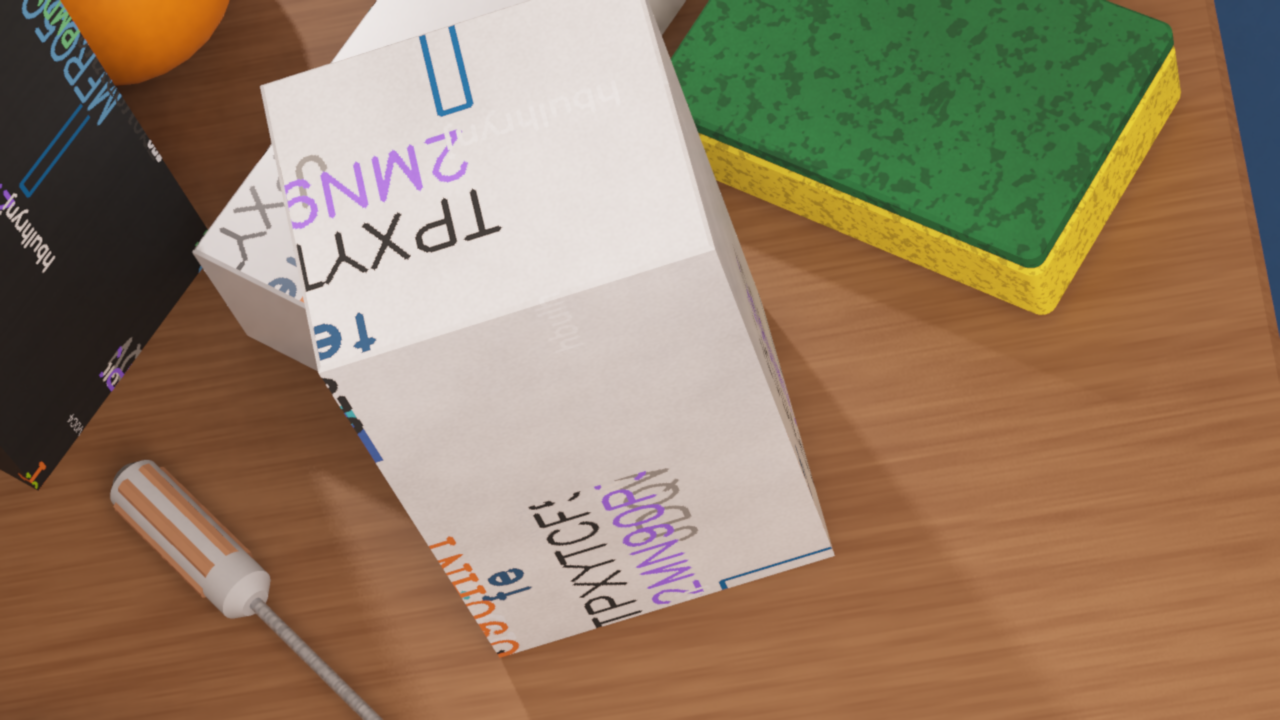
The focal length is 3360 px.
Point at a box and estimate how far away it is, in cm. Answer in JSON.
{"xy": [544, 316], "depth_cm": 59.6}
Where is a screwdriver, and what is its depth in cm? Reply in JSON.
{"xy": [210, 559], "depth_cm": 71.9}
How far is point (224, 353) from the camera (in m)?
0.759
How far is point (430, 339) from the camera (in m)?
0.594
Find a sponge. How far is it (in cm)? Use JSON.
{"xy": [936, 123], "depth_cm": 71.5}
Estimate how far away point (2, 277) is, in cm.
70.7
